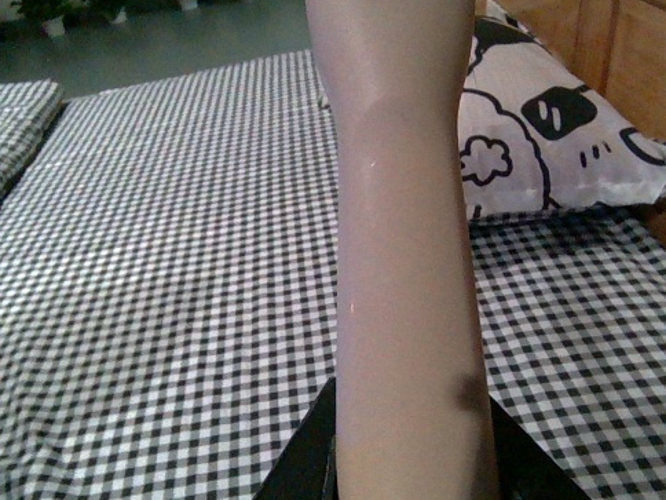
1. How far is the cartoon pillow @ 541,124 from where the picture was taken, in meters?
0.645 m
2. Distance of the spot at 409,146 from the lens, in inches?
3.9 in
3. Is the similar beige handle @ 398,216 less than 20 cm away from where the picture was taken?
Yes
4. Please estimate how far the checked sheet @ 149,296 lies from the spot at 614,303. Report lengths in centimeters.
58.0 cm
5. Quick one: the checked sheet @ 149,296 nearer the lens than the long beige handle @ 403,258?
No
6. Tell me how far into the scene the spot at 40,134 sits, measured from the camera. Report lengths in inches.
48.8 in
